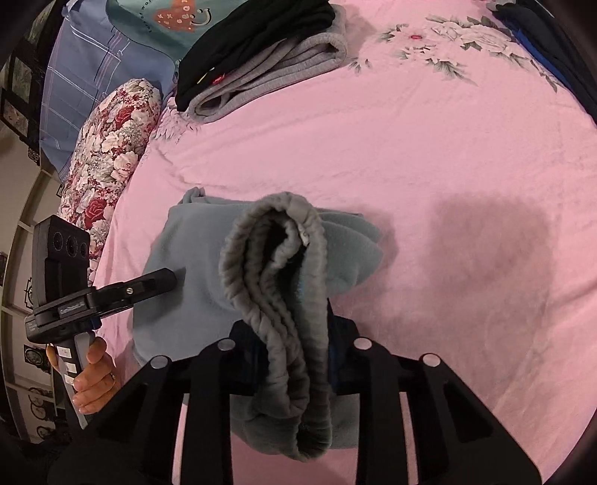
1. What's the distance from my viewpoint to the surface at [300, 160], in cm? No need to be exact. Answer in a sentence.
The distance from the camera to the surface at [300, 160] is 19 centimeters.
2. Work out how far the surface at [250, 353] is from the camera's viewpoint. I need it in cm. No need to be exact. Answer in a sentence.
Looking through the camera, the surface at [250, 353] is about 8 centimeters away.
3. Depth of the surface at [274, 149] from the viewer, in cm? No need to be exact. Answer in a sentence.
Seen from the camera, the surface at [274, 149] lies at a depth of 21 centimeters.
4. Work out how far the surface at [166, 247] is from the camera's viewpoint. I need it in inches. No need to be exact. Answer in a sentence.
The z-distance from the camera to the surface at [166, 247] is 8 inches.
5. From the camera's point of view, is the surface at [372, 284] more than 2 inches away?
Yes
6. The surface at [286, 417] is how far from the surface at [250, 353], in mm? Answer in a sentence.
The surface at [250, 353] and the surface at [286, 417] sit about 33 millimeters from each other.
